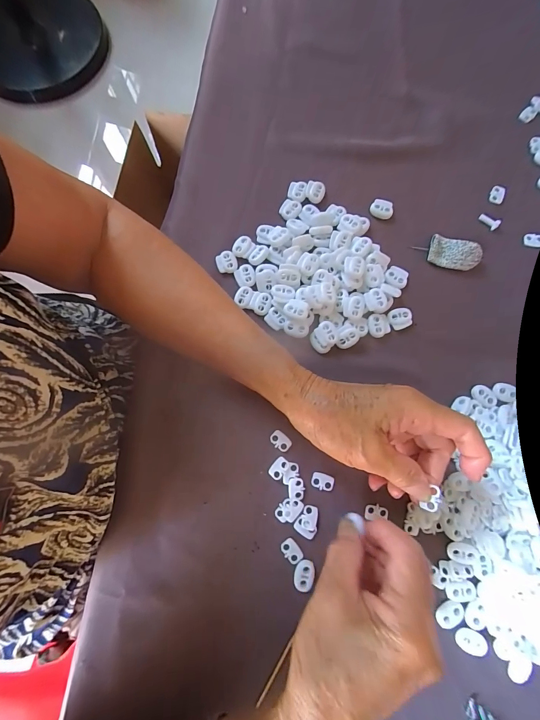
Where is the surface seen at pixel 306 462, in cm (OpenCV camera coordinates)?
(3.2, 8.8, 27.7)

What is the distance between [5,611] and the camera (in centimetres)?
18.6

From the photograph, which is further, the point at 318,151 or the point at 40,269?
the point at 318,151

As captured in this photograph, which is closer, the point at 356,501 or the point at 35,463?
the point at 35,463

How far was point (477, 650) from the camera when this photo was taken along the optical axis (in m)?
0.245

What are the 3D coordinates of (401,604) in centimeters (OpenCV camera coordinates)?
(7.6, 14.1, 18.6)

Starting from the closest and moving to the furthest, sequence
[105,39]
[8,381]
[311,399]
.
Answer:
[8,381], [311,399], [105,39]

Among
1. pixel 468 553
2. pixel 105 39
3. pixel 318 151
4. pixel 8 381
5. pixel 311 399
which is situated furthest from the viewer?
pixel 105 39

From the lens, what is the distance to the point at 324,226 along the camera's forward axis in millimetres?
308

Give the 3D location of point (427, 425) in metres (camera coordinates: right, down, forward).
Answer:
(0.106, 0.044, 0.217)

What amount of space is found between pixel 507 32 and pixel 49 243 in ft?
1.922

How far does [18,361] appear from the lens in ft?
0.559

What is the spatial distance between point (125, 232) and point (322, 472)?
0.255 meters

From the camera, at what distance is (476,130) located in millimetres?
338

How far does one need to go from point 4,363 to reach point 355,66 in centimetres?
45.2

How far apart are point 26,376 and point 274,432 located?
0.595 ft

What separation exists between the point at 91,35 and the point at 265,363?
141.1cm

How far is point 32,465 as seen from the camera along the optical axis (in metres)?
0.174

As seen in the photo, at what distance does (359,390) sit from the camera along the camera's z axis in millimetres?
226

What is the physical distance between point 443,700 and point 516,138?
0.516 meters

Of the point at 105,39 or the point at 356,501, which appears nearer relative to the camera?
the point at 356,501

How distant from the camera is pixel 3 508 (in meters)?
0.173

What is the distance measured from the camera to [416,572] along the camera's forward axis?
0.198m
